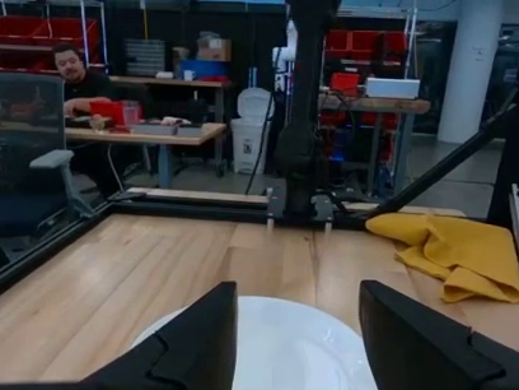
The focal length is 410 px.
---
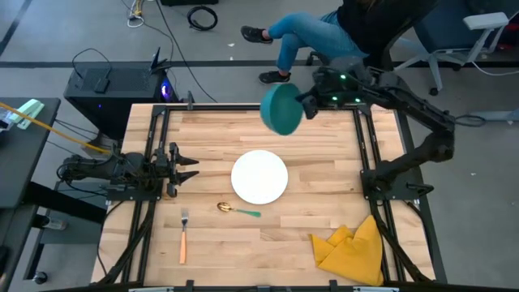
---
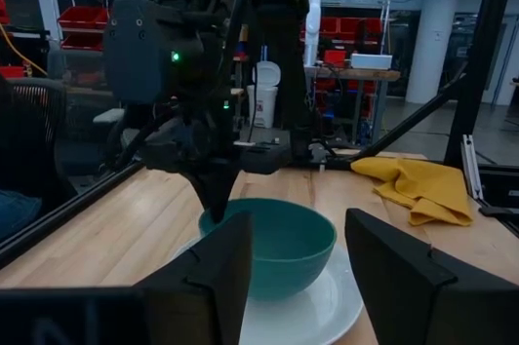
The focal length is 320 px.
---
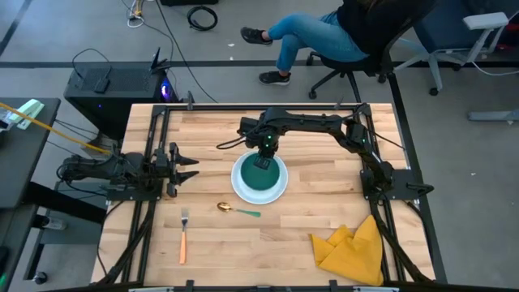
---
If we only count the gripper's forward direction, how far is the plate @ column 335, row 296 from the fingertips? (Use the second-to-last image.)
19.1 centimetres
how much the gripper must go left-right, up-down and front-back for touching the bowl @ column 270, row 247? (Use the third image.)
left: 1.5 centimetres, down: 17.1 centimetres and forward: 25.0 centimetres
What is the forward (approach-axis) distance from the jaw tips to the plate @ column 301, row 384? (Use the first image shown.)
21.4 centimetres
